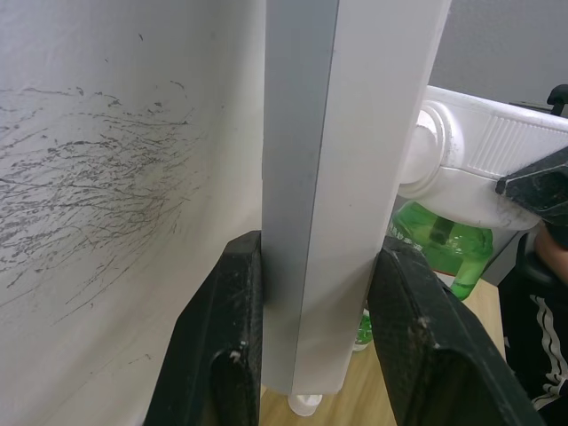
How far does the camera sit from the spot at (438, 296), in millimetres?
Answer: The spot at (438, 296) sits about 66 mm away.
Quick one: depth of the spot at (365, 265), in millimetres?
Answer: 80 mm, roughly.
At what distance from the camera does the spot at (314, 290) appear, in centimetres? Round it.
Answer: About 8 cm.
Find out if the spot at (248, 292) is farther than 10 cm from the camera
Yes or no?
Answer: No
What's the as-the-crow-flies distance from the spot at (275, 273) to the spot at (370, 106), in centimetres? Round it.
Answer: Roughly 4 cm.
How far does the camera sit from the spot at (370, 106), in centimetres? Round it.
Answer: About 6 cm from the camera.
